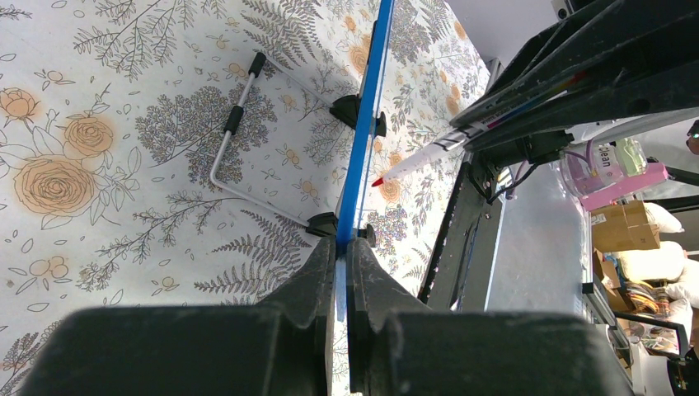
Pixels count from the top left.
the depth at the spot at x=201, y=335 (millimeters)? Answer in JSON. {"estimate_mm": 32}
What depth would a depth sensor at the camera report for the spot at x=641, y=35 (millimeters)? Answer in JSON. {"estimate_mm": 144}
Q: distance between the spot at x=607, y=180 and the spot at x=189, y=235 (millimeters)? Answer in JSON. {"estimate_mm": 1005}
